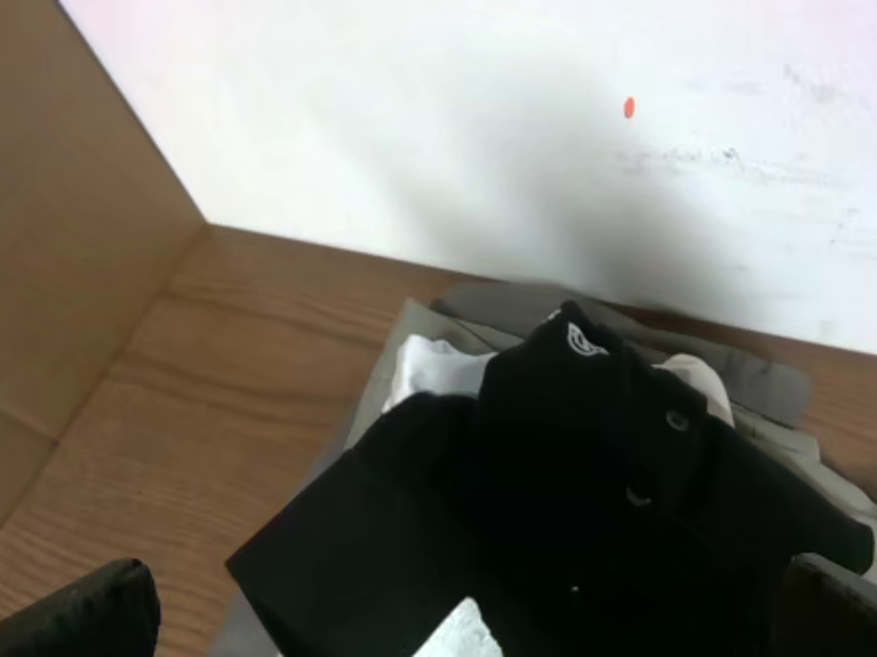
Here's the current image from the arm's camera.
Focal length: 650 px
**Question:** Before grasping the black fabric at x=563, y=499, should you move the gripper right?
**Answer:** yes

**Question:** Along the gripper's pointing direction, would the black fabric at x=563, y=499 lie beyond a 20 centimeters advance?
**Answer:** no

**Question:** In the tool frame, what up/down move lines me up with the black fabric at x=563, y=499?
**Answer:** down by 8.6 centimeters

